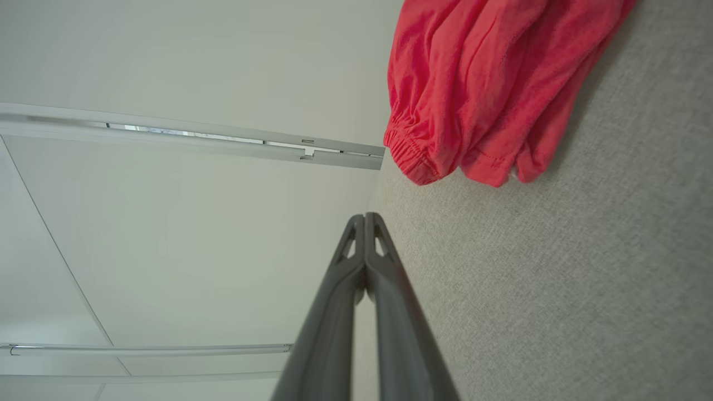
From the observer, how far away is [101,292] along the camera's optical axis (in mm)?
976

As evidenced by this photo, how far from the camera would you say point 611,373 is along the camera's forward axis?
0.390 ft

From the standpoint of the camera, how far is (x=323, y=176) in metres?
0.823

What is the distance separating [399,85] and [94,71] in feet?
2.463

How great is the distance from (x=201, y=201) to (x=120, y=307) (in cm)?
64.5

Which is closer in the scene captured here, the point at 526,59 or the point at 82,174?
the point at 526,59

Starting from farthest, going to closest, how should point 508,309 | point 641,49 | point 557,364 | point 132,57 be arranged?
point 132,57, point 508,309, point 557,364, point 641,49

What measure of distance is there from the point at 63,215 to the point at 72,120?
343 mm

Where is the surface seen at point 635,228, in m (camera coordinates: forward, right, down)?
(0.114, 0.119, 0.013)

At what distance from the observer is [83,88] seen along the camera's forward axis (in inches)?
23.36

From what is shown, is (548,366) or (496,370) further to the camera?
(496,370)

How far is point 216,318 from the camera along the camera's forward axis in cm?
113.3

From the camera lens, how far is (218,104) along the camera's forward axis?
68.3 centimetres

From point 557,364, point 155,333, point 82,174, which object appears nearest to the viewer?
point 557,364

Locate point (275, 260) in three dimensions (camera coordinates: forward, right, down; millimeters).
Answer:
(989, -292, 222)

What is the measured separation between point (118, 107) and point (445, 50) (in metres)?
0.819

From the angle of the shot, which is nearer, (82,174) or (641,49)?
(641,49)

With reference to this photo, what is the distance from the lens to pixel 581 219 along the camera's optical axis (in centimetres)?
13.6

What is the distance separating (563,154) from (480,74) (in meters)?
0.063

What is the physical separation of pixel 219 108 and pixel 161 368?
1.248m

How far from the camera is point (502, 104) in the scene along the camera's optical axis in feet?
0.461

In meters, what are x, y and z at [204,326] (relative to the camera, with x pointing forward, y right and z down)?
(1.158, -0.651, 0.543)

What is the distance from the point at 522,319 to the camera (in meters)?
0.164
